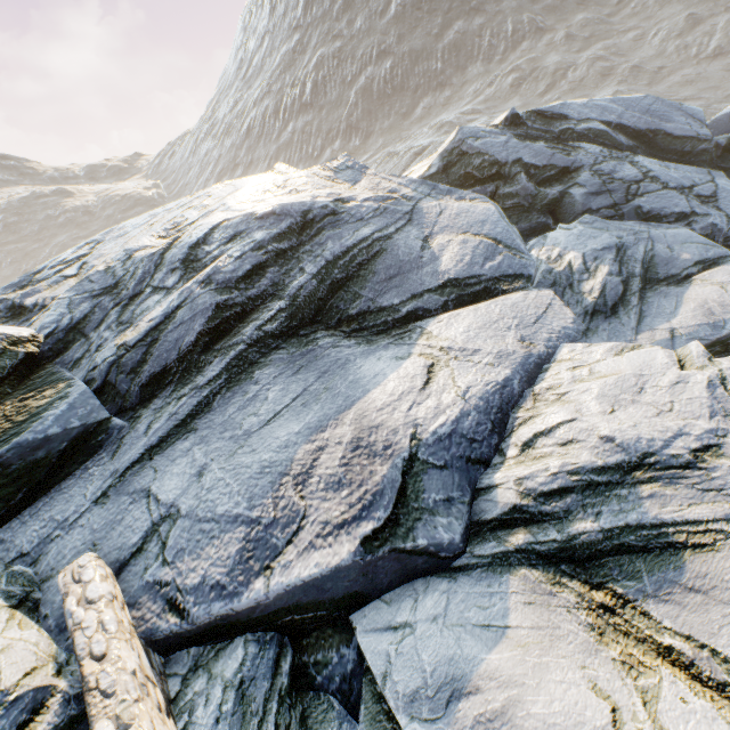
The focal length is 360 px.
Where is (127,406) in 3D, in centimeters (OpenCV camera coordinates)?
(-515, 90, 790)

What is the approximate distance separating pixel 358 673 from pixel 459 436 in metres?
3.54

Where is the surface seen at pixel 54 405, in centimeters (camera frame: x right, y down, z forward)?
(-602, 78, 707)

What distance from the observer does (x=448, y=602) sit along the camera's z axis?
184 inches

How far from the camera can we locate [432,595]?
4.83 meters

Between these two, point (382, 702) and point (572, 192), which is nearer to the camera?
point (382, 702)

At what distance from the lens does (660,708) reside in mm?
3232

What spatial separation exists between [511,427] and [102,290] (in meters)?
10.9

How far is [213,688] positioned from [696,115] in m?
26.3

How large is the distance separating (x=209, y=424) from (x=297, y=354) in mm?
2407

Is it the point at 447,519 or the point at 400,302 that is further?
the point at 400,302

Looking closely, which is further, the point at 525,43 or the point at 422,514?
the point at 525,43

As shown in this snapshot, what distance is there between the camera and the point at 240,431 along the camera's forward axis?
680 cm

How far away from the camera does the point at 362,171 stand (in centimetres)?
1416

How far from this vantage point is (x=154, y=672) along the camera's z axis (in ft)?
14.2

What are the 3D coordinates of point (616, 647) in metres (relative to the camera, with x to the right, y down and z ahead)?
(2.58, 2.89, 3.74)

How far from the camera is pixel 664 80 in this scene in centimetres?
4488

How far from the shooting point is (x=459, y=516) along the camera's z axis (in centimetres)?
495

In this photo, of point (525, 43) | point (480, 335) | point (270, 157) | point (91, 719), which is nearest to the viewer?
point (91, 719)

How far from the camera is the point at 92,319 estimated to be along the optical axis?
955 cm

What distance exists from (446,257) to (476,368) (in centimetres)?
466

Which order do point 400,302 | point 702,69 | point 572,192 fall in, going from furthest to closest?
point 702,69 > point 572,192 > point 400,302

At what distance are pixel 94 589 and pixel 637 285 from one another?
13310mm
